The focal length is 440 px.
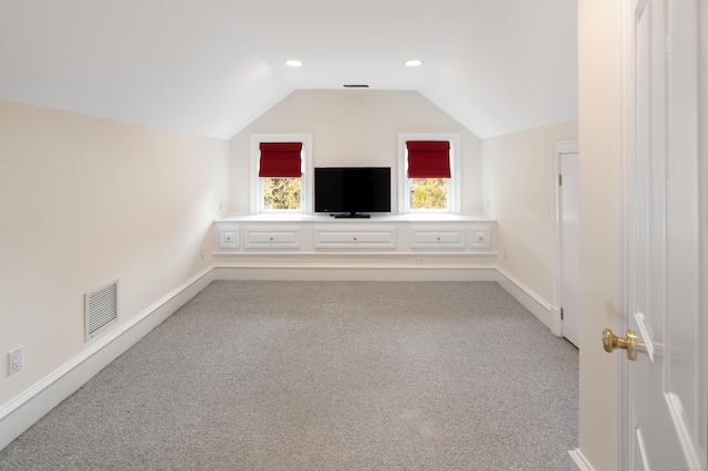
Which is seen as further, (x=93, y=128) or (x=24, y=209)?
(x=93, y=128)

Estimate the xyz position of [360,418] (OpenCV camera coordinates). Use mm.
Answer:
(32, 963, 2326)

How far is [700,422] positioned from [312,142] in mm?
5356

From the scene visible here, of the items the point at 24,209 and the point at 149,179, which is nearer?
the point at 24,209

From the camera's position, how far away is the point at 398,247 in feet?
17.4

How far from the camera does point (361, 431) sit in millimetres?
2205

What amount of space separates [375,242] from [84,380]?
3279 mm

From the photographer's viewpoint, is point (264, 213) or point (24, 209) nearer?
point (24, 209)

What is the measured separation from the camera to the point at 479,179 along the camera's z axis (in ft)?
18.6

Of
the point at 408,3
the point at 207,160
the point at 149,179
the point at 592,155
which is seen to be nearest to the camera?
the point at 592,155

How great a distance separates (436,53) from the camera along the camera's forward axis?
3.78 meters

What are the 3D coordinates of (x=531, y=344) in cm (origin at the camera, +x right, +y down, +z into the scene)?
(134, 82, 333)

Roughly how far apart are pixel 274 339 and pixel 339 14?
2398mm

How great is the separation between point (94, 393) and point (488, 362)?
2.51m

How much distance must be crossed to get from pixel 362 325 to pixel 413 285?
4.84 ft

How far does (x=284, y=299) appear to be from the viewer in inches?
182

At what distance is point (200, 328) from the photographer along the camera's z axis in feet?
12.3

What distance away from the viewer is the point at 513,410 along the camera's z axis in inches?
94.3

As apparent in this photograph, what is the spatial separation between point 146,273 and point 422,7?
9.50ft

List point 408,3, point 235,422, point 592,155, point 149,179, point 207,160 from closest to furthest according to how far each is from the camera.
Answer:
point 592,155, point 235,422, point 408,3, point 149,179, point 207,160

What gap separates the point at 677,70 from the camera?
26.6 inches

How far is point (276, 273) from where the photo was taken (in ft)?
17.6

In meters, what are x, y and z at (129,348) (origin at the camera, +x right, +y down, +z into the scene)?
(-1.68, 0.85, 3.32)
